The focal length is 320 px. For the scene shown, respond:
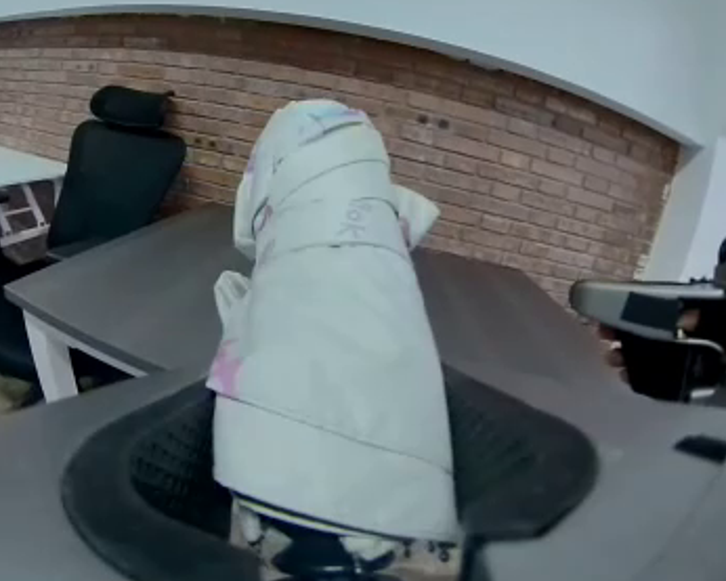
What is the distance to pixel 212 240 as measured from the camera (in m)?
0.759

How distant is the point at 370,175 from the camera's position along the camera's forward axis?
10.6 centimetres

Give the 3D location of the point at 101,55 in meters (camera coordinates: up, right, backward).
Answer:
(0.908, -1.088, -0.807)

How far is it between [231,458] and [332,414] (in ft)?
0.093

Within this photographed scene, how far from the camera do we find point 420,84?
0.908 meters

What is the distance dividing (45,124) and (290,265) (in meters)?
1.813

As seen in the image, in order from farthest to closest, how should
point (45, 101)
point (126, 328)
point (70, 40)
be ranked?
point (45, 101) > point (70, 40) > point (126, 328)

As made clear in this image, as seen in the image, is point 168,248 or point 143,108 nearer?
point 168,248

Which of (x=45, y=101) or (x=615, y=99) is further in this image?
(x=45, y=101)

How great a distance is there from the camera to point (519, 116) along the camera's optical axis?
0.951 meters

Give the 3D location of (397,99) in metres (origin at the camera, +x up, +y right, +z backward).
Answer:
(0.631, 0.129, -0.929)

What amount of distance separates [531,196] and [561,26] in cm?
60.1

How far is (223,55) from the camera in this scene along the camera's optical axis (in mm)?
846

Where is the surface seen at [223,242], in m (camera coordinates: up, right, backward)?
(0.115, -0.362, -0.770)

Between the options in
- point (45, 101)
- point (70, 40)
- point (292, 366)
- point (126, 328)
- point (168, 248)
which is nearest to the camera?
point (292, 366)

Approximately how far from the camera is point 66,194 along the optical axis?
0.834 metres

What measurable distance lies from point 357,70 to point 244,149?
493mm

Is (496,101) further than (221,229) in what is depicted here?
Yes

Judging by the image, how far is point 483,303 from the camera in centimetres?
82.6

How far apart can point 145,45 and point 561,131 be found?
5.381ft

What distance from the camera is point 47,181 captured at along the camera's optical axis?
2.967ft

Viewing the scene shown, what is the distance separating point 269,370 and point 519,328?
775 millimetres

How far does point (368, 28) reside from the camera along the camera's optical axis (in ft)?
2.420
